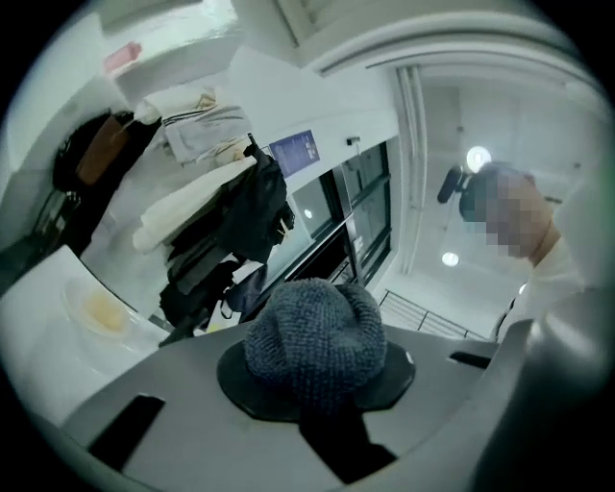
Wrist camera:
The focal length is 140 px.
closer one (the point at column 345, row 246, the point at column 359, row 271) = point at column 345, row 246
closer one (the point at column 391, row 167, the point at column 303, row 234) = point at column 303, row 234
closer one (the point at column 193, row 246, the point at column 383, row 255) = point at column 193, row 246
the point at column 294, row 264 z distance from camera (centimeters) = 186
